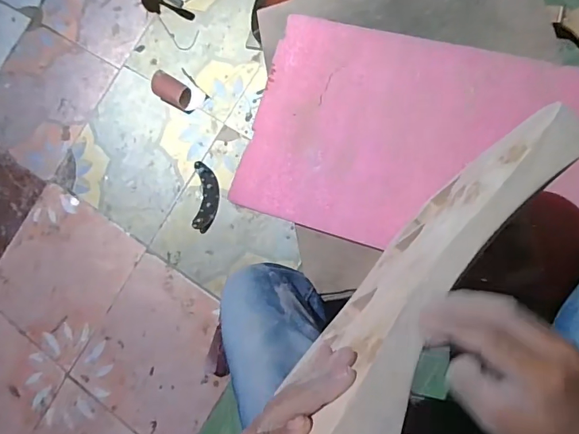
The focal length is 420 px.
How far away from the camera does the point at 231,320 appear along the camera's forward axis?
57.7cm

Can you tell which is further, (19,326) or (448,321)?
(19,326)

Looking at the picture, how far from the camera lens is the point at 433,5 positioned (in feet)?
2.157

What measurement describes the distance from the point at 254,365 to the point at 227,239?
2.092 feet

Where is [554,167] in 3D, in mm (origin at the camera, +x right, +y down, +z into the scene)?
(209, -39, 315)

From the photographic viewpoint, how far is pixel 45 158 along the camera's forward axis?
4.415ft

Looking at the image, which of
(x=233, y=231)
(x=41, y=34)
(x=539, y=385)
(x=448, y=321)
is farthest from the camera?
(x=41, y=34)

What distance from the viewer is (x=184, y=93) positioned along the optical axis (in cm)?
122.3

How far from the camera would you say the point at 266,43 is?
0.735 m

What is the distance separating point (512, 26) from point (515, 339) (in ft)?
1.817

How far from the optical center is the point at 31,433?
123.3 cm

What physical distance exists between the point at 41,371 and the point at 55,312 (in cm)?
16.7

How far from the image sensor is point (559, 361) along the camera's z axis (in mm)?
238

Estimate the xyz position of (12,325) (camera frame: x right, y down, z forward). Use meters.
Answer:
(-0.757, 0.299, 1.259)

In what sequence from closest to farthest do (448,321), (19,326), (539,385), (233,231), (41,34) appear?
(539,385), (448,321), (233,231), (19,326), (41,34)

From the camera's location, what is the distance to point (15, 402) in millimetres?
1253

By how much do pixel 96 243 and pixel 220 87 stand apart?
1.818 ft

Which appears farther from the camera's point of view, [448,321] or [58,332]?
[58,332]

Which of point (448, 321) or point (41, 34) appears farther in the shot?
point (41, 34)

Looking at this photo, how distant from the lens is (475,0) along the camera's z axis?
0.631m

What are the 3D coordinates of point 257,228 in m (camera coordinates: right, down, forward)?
(-0.080, 0.029, 1.124)

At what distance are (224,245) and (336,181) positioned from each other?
55.3 cm

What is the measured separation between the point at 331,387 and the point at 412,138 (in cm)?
48.0
